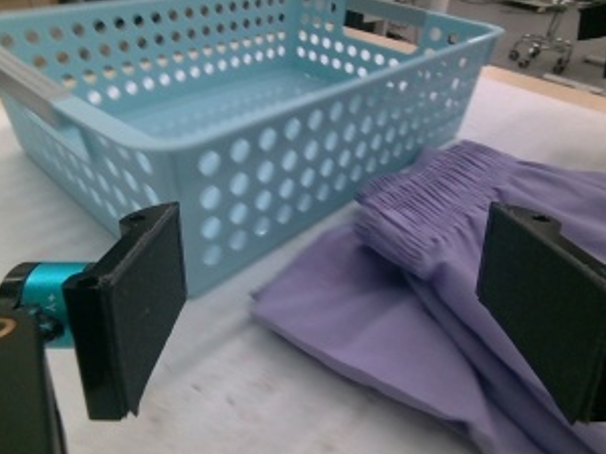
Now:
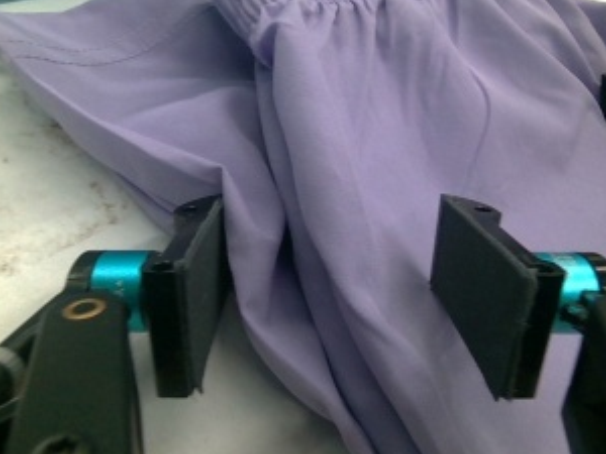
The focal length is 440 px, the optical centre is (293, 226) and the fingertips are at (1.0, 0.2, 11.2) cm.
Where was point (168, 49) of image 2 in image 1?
[346, 278]
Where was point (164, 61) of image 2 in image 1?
[347, 287]
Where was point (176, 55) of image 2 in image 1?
[352, 281]
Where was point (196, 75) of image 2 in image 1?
[369, 291]
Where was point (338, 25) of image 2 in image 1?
[456, 244]
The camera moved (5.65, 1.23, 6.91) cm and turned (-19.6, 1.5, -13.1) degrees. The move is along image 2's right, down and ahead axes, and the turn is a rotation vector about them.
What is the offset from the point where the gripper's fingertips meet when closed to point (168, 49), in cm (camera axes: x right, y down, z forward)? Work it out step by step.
Match in image 1: (346, 278)
Lens distortion: small
With the camera's turn undone = (346, 278) rotated by (19.6, -1.5, 13.1) degrees = (339, 137)
Parallax in x = 339 − 168 = 171 px
Pixels from centre = 339 − 293 = 46 px
Depth = (focal length × move right − pixels from centre × move ahead) ÷ parallax = (440 × 5.65 − 46 × 6.91) ÷ 171 = (2486 − 317.86) ÷ 171 = 2168.14 ÷ 171 = 12.7 cm
Right of the camera = (x − centre x) × depth ÷ focal length = (168 − 293) × 12.7 ÷ 440 = -3.6 cm
Down from the camera = (y − centre y) × depth ÷ focal length = (49 − 226) × 12.7 ÷ 440 = -5.1 cm
Offset = (right, down, depth) − fingertips = (-3.6, -5.1, 12.7) − (1.0, 0.2, 11.2) = (-4.6, -5.3, 1.5) cm
Between the fingers? no
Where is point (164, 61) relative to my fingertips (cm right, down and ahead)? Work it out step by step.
Match in image 1: (347, 287)
Lens distortion: small
With the camera's turn undone = (347, 287) rotated by (19.6, -1.5, 13.1) degrees = (338, 146)
Parallax in x = 338 − 164 = 174 px
Pixels from centre = 338 − 293 = 45 px
Depth = (focal length × move right − pixels from centre × move ahead) ÷ parallax = (440 × 5.65 − 45 × 6.91) ÷ 174 = (2486 − 310.95) ÷ 174 = 2175.05 ÷ 174 = 12.5 cm
Right of the camera = (x − centre x) × depth ÷ focal length = (164 − 293) × 12.5 ÷ 440 = -3.7 cm
Down from the camera = (y − centre y) × depth ÷ focal length = (61 − 226) × 12.5 ÷ 440 = -4.7 cm
Offset = (right, down, depth) − fingertips = (-3.7, -4.7, 12.5) − (1.0, 0.2, 11.2) = (-4.7, -4.9, 1.3) cm
Between the fingers? no
